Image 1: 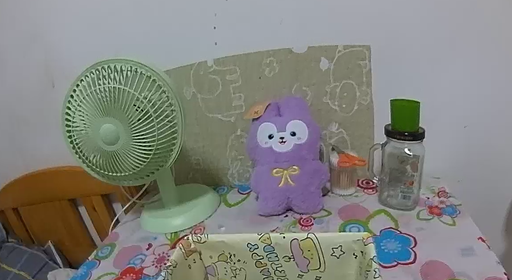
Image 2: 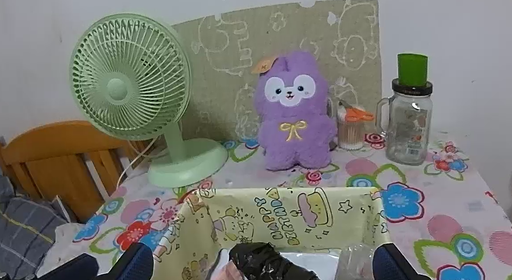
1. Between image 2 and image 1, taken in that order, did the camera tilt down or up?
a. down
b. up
b. up
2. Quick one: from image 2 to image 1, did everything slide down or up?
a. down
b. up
a. down
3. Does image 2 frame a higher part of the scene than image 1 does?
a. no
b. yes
a. no
